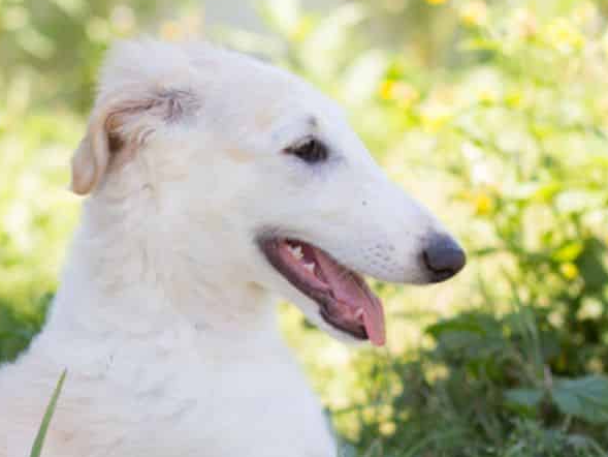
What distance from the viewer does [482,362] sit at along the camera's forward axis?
343cm

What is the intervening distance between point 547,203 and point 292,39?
261 cm

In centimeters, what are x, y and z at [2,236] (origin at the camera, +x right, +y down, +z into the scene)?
(-115, 3, 496)

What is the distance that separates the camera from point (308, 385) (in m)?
2.57

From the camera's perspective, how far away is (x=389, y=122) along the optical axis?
5.75 metres

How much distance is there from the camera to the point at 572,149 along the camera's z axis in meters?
3.83

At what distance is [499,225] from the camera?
368 cm

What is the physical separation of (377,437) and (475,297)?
29.7 inches

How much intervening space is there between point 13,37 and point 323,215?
4.32m

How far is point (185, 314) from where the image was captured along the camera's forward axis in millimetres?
2379

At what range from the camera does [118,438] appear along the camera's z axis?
2.29m

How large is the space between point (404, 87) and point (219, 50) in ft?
4.39

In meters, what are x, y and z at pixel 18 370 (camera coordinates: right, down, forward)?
(-0.54, 0.27, 2.43)

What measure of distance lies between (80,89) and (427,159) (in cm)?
273

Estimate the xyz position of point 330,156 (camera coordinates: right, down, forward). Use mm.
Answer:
(48, -132, 2443)

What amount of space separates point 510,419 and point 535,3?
11.5 feet

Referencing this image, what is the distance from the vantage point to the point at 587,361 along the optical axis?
11.9 feet

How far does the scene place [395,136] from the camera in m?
5.70
